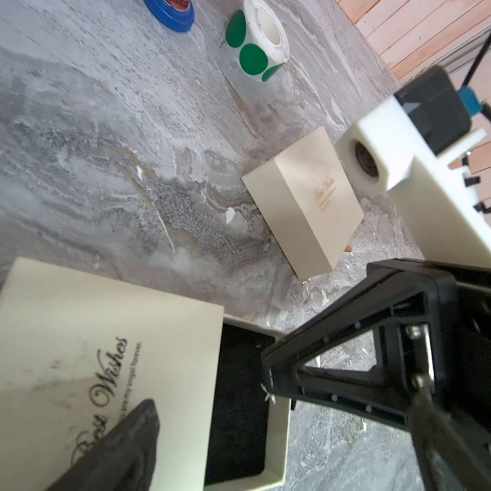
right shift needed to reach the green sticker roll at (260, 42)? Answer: Nope
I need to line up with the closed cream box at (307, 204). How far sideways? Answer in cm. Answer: It comes to 1.7 centimeters to the right.
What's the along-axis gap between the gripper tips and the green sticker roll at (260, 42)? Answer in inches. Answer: It's 8.1 inches.
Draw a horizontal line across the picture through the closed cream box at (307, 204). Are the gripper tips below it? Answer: Yep.
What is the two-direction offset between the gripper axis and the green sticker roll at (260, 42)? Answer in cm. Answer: The gripper should go 1.9 centimeters to the left and 12.8 centimeters up.
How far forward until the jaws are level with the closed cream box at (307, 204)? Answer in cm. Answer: Around 13.5 centimeters forward.
